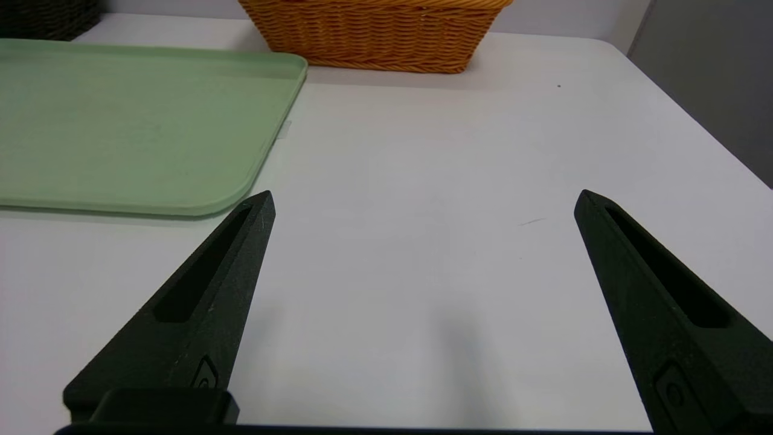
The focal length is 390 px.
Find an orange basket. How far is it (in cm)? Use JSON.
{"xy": [398, 35], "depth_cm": 40.4}
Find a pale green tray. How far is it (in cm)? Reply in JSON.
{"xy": [141, 125], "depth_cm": 33.2}
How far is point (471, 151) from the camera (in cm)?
32.6
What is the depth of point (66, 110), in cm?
34.7
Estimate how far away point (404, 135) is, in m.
0.34
